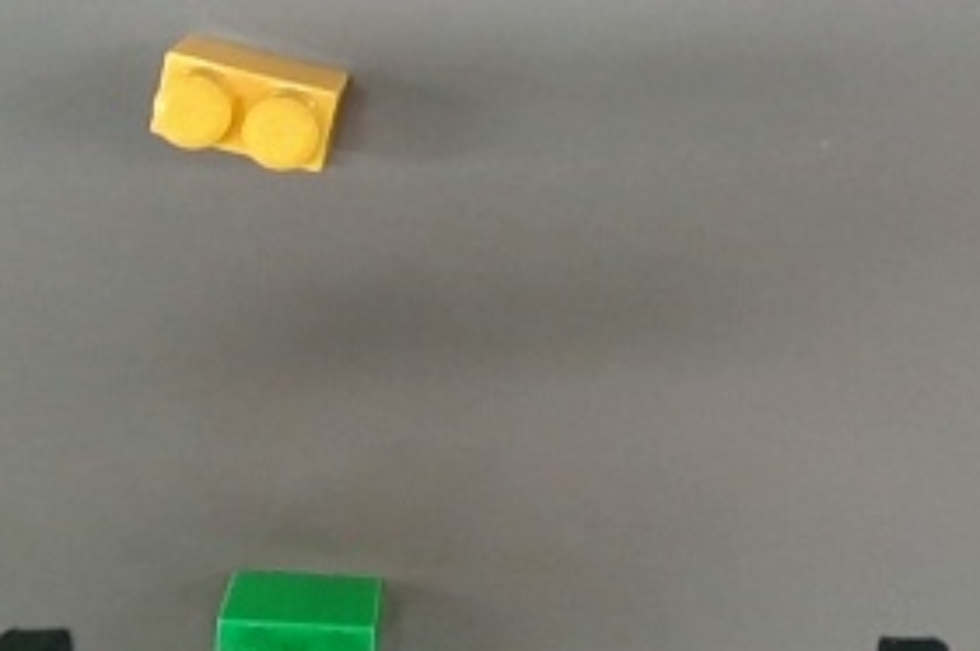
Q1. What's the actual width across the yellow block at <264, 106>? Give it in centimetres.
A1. Approx. 3.6 centimetres

